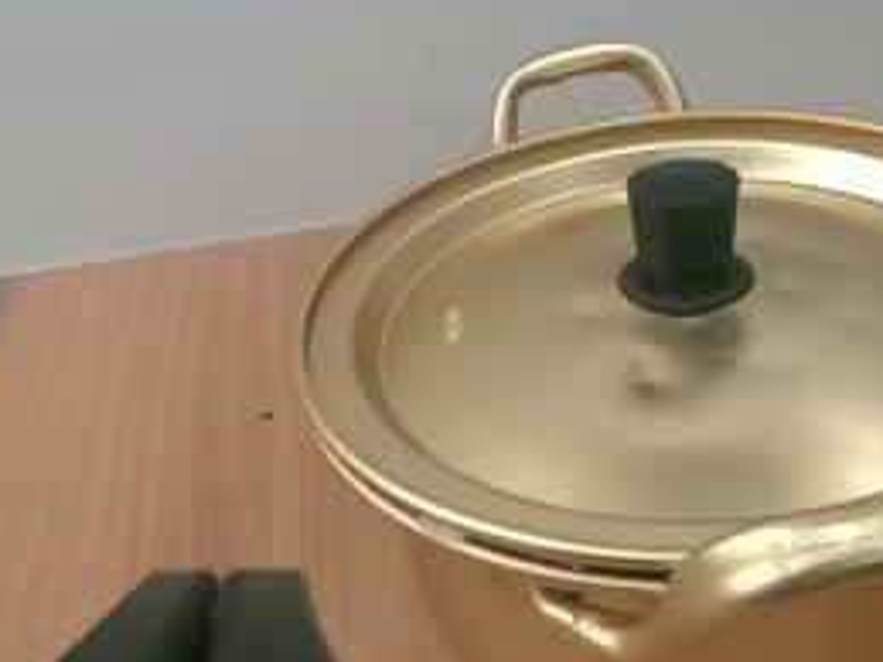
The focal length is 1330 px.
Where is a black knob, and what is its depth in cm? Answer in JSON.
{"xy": [683, 237], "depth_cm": 26.9}
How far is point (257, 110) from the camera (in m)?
0.481
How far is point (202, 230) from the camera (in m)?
0.506
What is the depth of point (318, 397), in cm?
27.4
